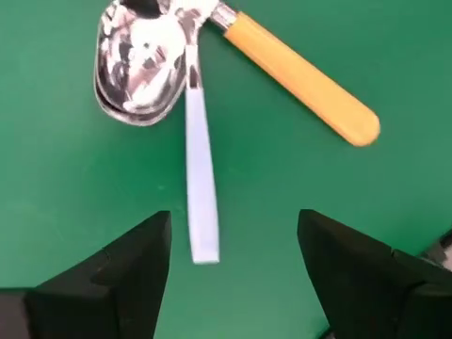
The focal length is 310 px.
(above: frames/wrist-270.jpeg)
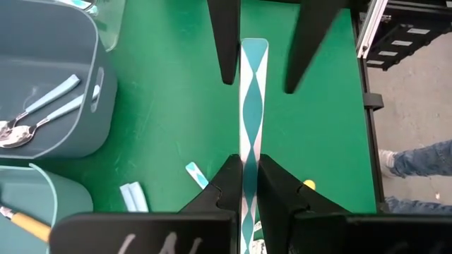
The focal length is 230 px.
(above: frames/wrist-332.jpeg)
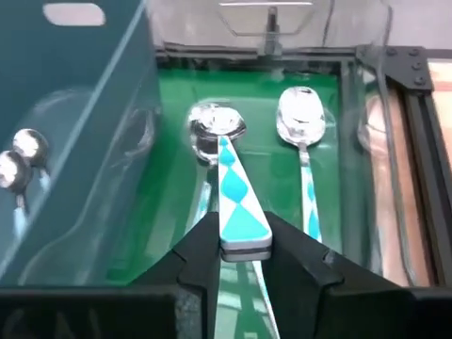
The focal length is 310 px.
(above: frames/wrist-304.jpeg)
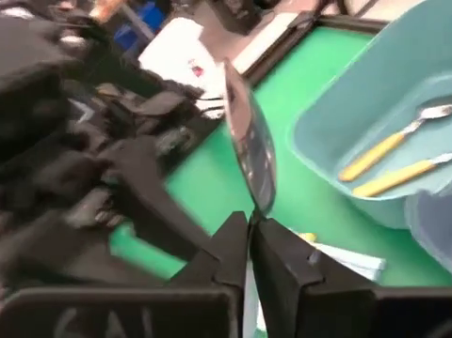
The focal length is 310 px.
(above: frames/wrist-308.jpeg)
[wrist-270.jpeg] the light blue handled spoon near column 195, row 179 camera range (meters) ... 0.147
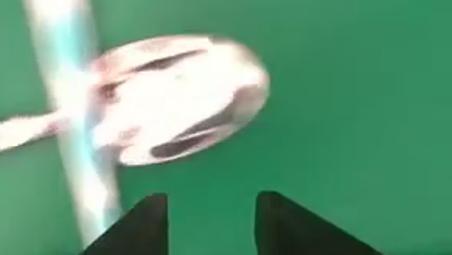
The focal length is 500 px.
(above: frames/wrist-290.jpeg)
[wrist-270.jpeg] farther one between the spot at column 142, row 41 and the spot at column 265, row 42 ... spot at column 265, row 42
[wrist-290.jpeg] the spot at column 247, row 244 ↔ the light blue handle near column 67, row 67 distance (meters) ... 0.089
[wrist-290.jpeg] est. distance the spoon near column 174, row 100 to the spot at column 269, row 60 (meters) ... 0.039
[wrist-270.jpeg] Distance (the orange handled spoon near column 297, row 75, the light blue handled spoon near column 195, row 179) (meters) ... 0.070
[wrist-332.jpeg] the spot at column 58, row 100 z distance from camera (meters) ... 0.360
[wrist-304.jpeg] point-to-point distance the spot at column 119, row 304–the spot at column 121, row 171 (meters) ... 0.190
